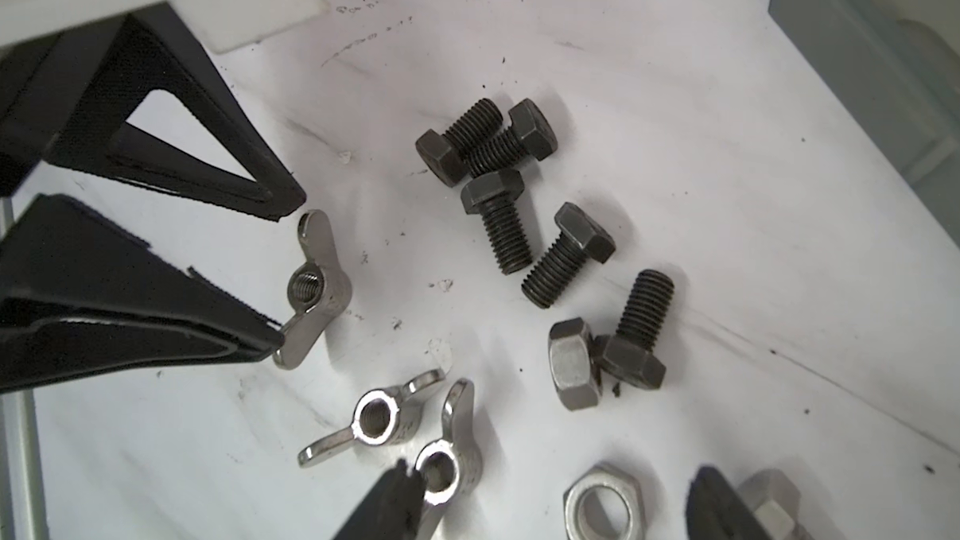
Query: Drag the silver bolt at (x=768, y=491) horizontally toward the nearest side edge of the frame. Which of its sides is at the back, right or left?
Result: left
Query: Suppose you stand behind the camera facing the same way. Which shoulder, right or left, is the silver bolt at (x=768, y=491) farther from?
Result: left
